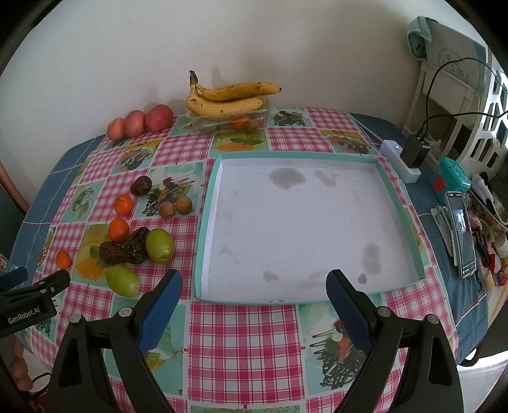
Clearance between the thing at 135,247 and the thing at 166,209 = 28 mm
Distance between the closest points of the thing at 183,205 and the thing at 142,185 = 76 mm
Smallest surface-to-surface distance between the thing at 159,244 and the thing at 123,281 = 32 mm
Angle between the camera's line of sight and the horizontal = 52°
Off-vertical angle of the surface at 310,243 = 89°
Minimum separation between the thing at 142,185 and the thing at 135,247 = 81 mm
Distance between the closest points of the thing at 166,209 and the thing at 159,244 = 37 mm
